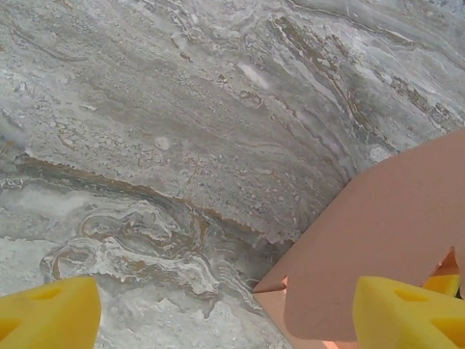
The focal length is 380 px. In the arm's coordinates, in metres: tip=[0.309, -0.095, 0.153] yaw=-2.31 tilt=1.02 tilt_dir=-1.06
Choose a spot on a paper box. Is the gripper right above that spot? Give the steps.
Paper box: pixel (449, 194)
Where the gripper would land: (108, 331)
Gap right in the image ≈ 0.133 m
Gap up in the image ≈ 0.059 m
Image right, in the arm's axes = (cos(yaw), sin(yaw)) = (cos(-2.31), sin(-2.31)) = (-0.674, -0.739)
Image up, in the arm's axes = (-sin(yaw), cos(yaw)) = (0.739, -0.674)
Move = gap right · image right + gap up · image up = 0.133 · (-0.674, -0.739) + 0.059 · (0.739, -0.674) = (-0.046, -0.138) m
Goal = tip + move = (0.309, -0.095) + (-0.046, -0.138) = (0.263, -0.233) m
Distance to move = √((-0.046)² + (-0.138)²) = 0.145 m
Lined up (within 0.02 m)? 0.145 ≥ 0.02, so no
